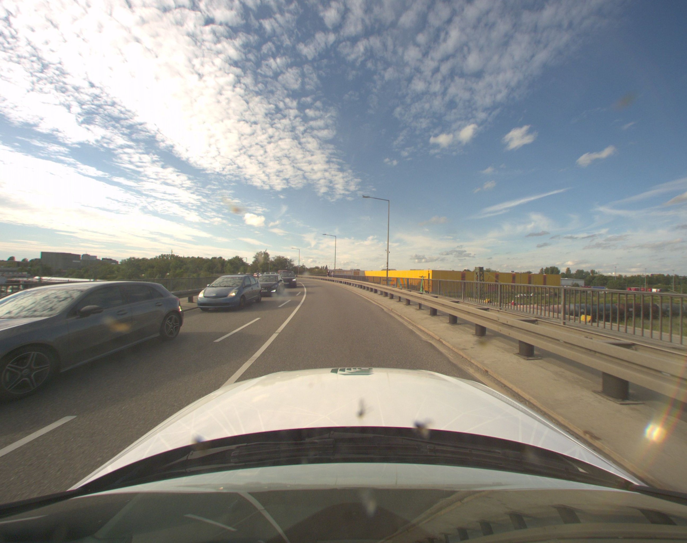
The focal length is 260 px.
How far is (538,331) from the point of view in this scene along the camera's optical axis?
3434mm

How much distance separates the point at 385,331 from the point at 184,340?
4.76m

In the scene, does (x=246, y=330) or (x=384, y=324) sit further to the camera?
(x=384, y=324)

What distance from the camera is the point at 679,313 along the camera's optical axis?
4.38 metres

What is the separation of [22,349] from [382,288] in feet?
40.8

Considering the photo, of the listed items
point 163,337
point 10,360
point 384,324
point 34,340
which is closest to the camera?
point 10,360

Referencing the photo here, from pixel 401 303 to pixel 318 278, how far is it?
40.5m

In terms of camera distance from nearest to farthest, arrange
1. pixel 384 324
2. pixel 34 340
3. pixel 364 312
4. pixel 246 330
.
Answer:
pixel 34 340, pixel 246 330, pixel 384 324, pixel 364 312

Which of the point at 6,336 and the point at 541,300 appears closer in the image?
the point at 6,336

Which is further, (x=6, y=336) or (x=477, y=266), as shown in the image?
(x=477, y=266)

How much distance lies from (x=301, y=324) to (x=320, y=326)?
700 mm

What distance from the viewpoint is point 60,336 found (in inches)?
144

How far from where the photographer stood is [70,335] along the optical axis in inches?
149

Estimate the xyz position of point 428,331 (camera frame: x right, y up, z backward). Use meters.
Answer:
(1.93, -1.45, -6.20)

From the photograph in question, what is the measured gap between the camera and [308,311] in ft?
32.8

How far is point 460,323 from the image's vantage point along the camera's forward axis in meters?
6.81

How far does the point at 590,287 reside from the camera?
5819 millimetres

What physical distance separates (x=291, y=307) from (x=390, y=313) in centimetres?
461

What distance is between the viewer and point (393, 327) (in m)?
6.90

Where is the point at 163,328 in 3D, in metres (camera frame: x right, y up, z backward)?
(-4.20, -1.30, -5.83)

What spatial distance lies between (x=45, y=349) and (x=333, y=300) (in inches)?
421

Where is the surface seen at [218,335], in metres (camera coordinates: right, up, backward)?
(-3.24, -1.60, -6.38)

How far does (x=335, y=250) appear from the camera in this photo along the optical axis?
5033 cm
